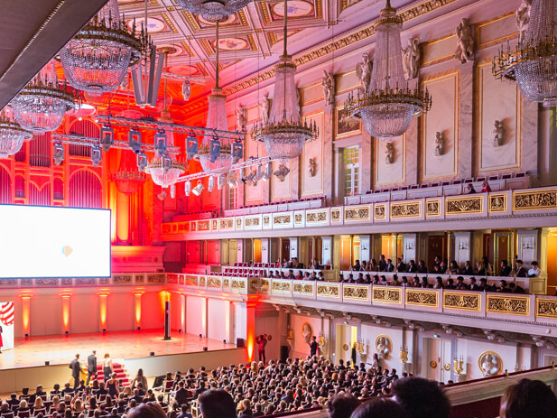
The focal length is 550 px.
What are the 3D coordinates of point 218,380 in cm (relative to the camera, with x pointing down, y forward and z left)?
(434, 1359, 156)

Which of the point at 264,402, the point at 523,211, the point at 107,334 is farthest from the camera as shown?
the point at 107,334

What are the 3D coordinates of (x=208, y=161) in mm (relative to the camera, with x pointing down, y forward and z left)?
(-1235, 14480, 1905)

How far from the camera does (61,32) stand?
2.78m

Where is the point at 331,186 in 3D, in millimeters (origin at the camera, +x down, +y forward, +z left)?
(-777, 20743, -1836)

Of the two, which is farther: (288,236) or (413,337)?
(288,236)

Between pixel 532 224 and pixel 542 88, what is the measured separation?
6241 millimetres

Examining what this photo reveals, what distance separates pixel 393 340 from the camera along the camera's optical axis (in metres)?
17.1

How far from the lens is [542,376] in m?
6.00

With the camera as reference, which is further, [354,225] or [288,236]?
[288,236]

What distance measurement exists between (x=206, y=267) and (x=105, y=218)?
543 cm

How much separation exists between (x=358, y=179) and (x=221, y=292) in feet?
23.4

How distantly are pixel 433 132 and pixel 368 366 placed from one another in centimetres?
742

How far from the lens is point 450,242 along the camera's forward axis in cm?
1662

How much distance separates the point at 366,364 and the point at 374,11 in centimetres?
1113

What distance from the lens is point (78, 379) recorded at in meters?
14.5

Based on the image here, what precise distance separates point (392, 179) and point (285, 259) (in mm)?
6415

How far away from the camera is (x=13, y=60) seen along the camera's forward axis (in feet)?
10.3

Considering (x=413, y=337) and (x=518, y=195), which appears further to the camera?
(x=413, y=337)

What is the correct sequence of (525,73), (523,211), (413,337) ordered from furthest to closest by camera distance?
(413,337), (523,211), (525,73)

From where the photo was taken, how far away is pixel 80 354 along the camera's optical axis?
20615 mm

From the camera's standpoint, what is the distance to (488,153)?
16112 millimetres

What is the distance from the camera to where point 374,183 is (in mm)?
19051
